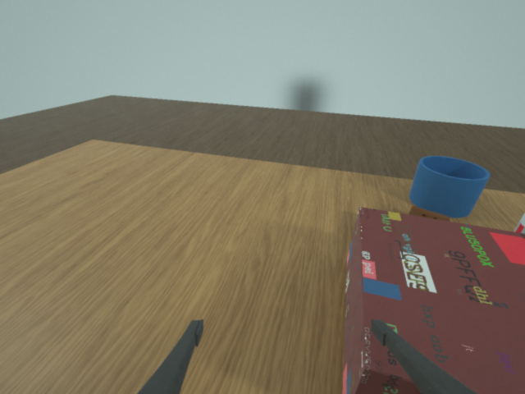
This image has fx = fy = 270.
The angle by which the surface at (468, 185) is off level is 90°.
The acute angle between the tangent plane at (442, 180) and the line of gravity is 0°.
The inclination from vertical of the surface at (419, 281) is 90°.
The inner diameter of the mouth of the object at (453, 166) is 93 millimeters.
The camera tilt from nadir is 60°.
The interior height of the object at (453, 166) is 66 millimeters.
